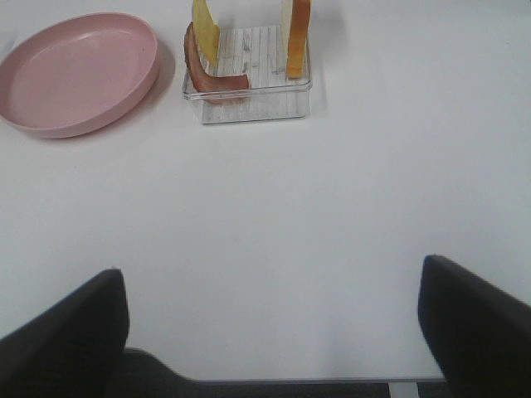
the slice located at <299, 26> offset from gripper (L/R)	Right: 42 millimetres.
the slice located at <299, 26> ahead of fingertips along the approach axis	356 millimetres.
